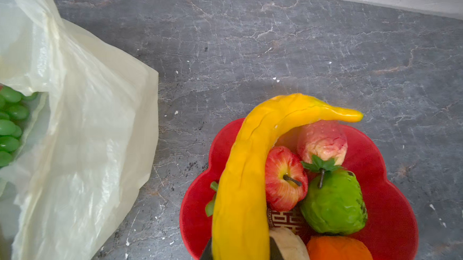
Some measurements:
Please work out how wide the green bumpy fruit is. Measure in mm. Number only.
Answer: 64
